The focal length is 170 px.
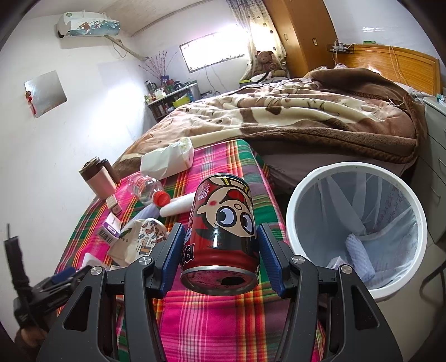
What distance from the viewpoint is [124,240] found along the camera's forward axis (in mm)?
251

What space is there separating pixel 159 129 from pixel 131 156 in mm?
360

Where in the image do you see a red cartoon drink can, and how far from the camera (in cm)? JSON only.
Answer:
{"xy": [223, 223], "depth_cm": 9.9}

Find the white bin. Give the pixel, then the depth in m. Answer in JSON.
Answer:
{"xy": [295, 201], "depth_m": 0.235}

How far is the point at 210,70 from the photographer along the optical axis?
2.199 meters

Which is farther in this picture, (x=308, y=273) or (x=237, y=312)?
(x=237, y=312)

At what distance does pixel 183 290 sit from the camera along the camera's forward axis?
18.6cm

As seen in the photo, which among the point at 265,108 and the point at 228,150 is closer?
the point at 228,150

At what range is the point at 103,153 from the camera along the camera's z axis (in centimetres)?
139.2

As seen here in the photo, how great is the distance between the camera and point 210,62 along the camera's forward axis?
213.1 centimetres

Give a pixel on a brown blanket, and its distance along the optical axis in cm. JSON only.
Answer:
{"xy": [307, 111], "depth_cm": 55.2}

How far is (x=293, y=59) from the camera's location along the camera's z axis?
1.633m

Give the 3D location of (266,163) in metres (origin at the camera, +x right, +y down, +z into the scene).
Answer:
(0.147, -0.066, 0.511)

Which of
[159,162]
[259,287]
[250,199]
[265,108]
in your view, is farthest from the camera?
[265,108]

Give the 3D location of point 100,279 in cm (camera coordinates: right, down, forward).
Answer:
(-5.5, 4.4, 5.7)

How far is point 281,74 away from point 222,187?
2.530 metres

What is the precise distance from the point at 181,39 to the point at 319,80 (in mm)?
2237

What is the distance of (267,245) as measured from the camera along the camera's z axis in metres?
0.091

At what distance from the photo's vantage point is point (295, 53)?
1475mm

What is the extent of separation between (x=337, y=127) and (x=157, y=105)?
7.934 ft
